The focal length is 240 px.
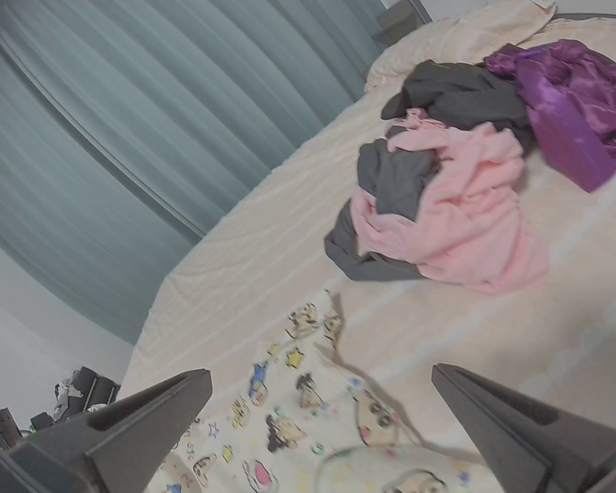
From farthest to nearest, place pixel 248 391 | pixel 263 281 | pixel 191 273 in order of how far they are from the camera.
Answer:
1. pixel 191 273
2. pixel 263 281
3. pixel 248 391

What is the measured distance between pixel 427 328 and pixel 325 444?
0.143 m

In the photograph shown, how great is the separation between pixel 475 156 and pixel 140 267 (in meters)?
1.980

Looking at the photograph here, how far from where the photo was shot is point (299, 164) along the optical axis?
840 millimetres

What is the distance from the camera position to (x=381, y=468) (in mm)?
131

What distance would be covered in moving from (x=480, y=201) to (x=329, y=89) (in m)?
1.281

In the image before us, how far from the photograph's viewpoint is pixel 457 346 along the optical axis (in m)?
0.175

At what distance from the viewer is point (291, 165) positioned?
92.1 centimetres

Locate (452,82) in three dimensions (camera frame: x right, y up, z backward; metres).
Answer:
(0.175, 0.201, -0.234)

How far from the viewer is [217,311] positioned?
0.537m

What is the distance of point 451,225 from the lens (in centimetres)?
17.9

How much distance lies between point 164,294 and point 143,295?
0.897m

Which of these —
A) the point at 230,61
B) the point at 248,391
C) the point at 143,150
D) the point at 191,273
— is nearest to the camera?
the point at 248,391

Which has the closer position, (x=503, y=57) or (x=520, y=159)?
(x=520, y=159)

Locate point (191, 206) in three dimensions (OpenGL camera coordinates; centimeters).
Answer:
(-72.1, 24.7, -141.9)

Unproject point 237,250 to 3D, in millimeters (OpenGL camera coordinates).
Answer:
(-210, -12, -707)

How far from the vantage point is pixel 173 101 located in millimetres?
1091

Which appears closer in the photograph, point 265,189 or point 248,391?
point 248,391

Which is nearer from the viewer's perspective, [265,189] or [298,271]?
[298,271]

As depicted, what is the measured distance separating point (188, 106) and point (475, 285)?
1454 mm

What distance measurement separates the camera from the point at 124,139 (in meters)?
1.135

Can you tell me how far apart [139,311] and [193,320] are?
66.85 inches

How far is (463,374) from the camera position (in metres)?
0.069
